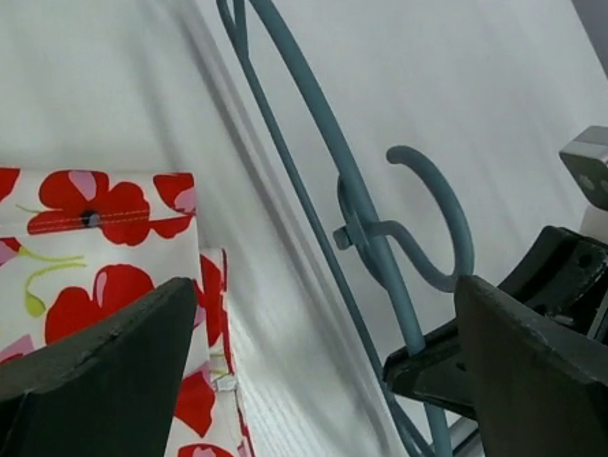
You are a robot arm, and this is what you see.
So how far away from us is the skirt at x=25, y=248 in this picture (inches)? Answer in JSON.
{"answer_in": 11.0}
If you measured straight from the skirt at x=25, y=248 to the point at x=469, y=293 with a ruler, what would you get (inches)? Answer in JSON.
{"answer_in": 9.3}
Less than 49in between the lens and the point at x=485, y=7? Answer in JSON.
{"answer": true}
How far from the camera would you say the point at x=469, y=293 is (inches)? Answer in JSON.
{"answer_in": 5.3}
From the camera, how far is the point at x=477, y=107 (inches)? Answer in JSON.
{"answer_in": 18.4}
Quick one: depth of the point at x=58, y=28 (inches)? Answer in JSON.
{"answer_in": 12.3}
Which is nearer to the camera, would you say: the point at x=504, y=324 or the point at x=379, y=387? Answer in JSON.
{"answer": "point at x=504, y=324"}
